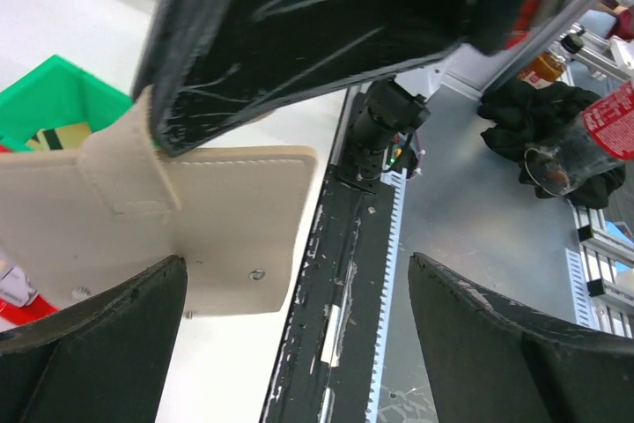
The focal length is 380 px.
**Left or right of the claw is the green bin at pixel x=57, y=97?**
left

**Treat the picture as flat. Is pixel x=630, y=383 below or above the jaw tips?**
below

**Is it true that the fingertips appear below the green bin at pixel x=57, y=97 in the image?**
yes

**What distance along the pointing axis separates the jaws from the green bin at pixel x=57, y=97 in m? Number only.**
0.289

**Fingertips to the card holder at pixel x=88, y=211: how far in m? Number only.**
0.074

